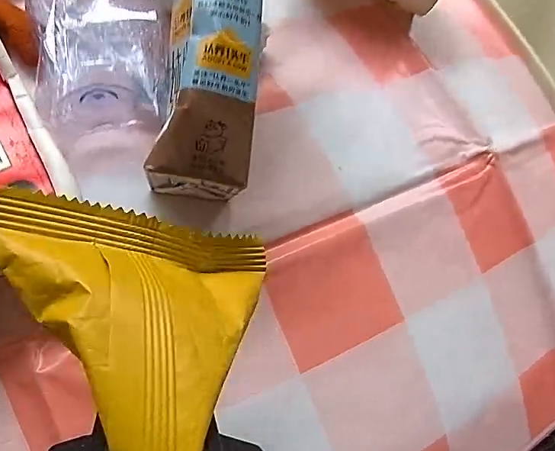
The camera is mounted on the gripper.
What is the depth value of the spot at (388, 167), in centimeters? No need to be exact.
Roughly 23 cm.
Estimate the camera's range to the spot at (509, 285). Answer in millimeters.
The camera is 234 mm from the spot at (509, 285).
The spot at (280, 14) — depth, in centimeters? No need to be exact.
The camera is 26 cm from the spot at (280, 14).
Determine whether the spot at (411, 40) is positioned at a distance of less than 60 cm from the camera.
Yep.
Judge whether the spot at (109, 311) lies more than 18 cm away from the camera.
Nope.
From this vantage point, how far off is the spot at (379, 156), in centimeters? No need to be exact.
Looks like 24 cm.
